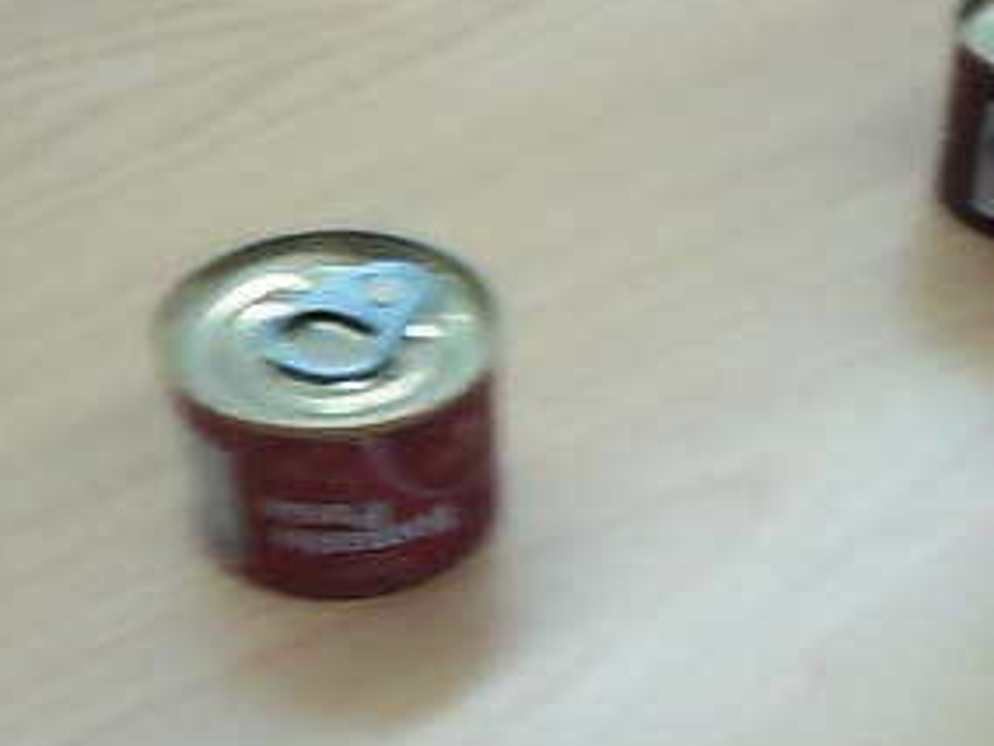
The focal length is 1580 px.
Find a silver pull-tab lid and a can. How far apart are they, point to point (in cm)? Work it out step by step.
Silver pull-tab lid: pixel (379, 299), depth: about 25.8 cm
Can: pixel (327, 355), depth: about 24.8 cm
Gap in the image plane: about 1.2 cm
Depth gap = 25.8 - 24.8 = 1.0 cm
Straight-line distance = sqrt(gap in the image plane^2 + depth gap^2) = sqrt(1.2^2 + 1.0^2) = 1.6 cm
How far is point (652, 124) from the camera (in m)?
0.384
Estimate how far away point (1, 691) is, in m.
0.248
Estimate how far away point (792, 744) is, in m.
0.244
